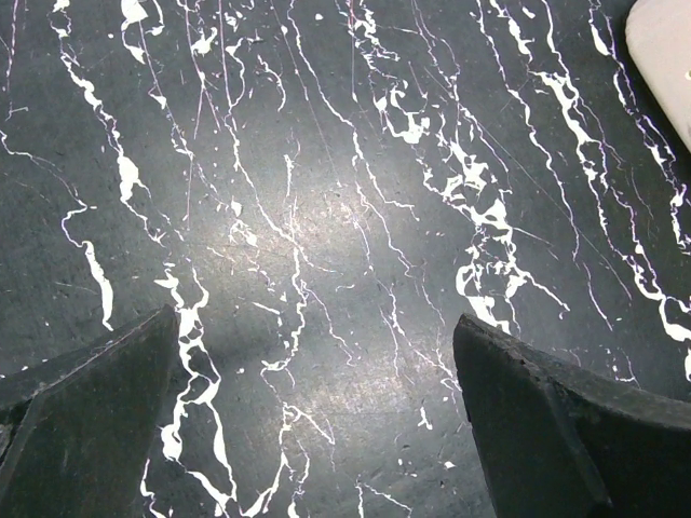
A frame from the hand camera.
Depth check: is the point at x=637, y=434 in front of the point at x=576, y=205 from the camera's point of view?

yes

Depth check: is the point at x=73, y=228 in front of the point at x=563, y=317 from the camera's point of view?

yes

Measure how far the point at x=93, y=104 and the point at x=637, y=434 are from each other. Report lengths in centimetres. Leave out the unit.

31.1

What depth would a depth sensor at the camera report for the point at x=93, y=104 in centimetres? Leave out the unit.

27.7

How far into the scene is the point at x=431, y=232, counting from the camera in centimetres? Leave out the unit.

32.6

